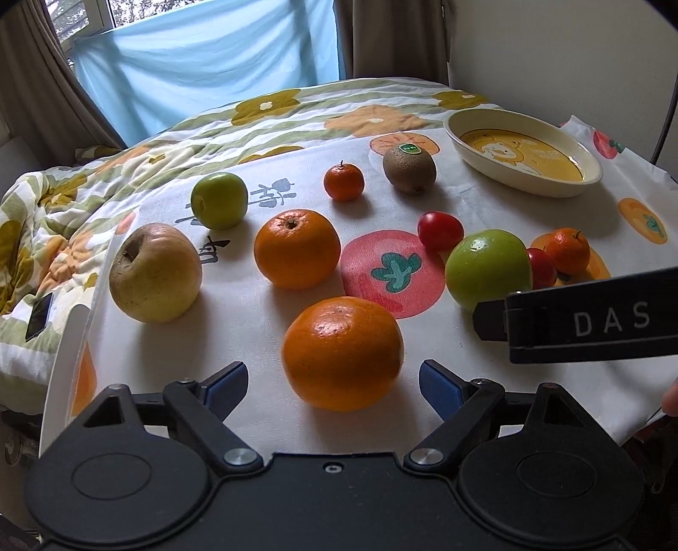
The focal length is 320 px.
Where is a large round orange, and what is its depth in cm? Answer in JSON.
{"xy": [342, 349], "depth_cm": 13.7}
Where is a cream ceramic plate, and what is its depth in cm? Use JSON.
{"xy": [521, 151], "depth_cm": 31.3}
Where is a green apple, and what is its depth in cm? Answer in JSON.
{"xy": [488, 266], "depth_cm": 16.4}
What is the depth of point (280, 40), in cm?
114.3
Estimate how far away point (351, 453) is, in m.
0.15
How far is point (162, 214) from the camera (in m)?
0.32
